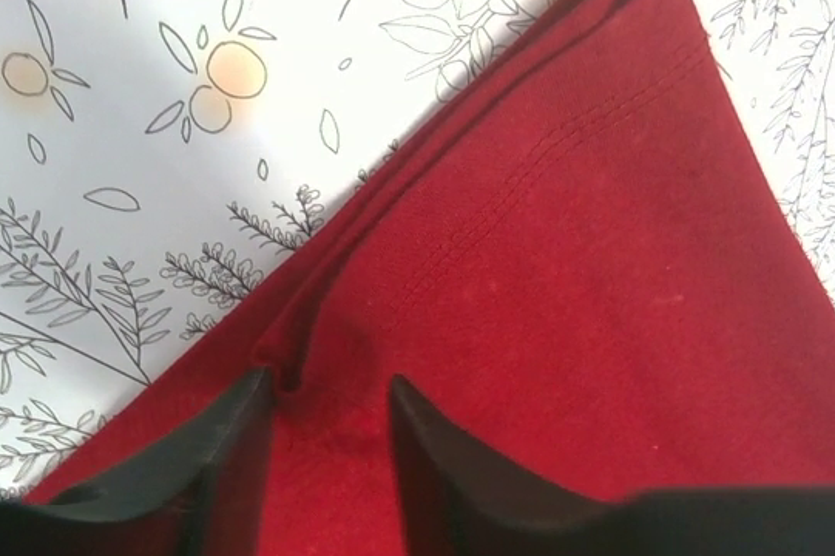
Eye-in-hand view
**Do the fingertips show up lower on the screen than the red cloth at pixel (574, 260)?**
Yes.

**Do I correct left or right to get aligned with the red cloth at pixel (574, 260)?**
To line up with the red cloth, the gripper must shift right.

